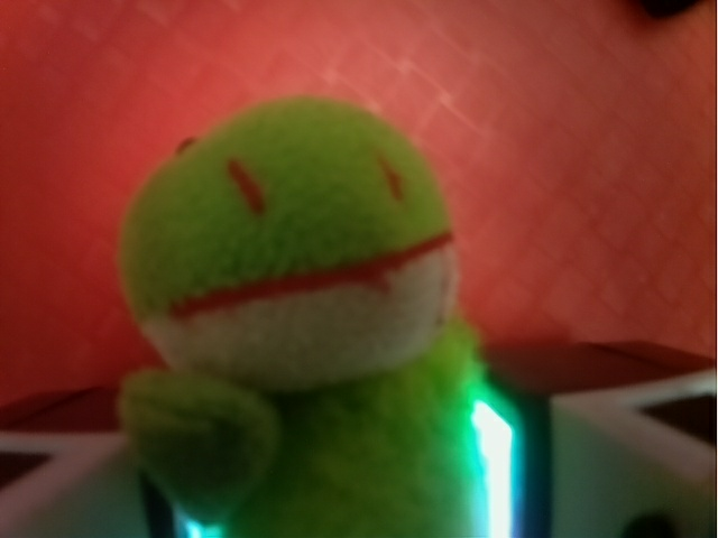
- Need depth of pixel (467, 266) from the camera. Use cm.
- ~6.1 centimeters.
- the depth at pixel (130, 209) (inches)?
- ~2.2 inches.
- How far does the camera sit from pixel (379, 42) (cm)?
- ~5.5 centimeters.
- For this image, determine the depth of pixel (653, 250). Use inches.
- ~2.5 inches.
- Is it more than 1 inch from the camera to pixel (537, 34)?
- Yes.
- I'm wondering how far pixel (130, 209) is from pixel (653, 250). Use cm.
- ~8.9 centimeters.
